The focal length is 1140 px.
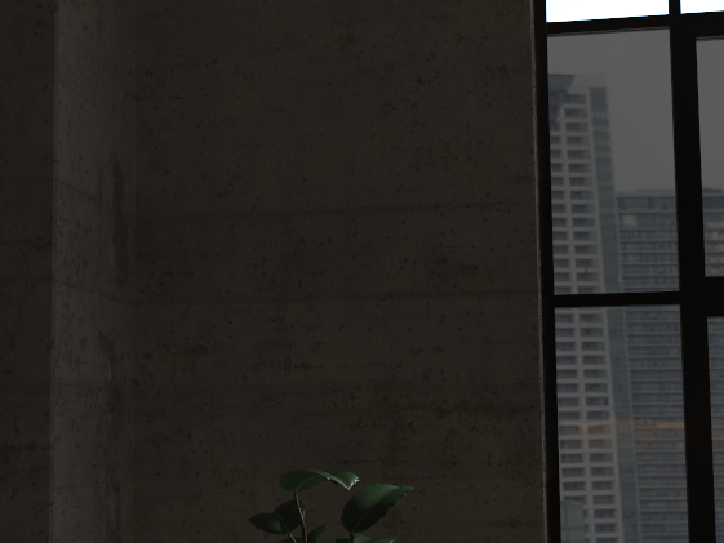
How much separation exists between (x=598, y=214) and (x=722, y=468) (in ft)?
2.02

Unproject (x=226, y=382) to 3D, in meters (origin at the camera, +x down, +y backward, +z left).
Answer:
(0.25, -2.57, 0.31)

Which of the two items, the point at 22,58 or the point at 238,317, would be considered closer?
the point at 22,58

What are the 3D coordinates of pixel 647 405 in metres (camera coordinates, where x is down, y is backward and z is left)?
(0.29, -2.51, -0.62)

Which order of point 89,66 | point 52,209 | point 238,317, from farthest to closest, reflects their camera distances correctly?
point 238,317, point 89,66, point 52,209

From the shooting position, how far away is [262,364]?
2570mm

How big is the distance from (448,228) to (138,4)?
92 cm

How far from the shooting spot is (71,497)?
7.34 ft

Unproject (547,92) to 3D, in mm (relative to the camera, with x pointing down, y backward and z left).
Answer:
(-402, -2606, -417)

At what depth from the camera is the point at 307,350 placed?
8.40 feet

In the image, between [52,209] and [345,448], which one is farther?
[345,448]

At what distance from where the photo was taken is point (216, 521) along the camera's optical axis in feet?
8.32

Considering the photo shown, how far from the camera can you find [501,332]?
250 centimetres

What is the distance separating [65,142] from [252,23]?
61 cm

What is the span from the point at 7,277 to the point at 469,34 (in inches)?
45.1

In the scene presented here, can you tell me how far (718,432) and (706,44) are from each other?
862 millimetres

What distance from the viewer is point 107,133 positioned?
8.27 feet

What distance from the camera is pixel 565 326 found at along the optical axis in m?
2.56

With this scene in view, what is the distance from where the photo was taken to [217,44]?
2.69 meters

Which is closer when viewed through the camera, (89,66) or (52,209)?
(52,209)

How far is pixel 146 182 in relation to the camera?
2.67 meters

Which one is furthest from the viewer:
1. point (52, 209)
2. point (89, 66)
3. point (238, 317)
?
point (238, 317)

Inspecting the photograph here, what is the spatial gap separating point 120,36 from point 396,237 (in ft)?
2.57
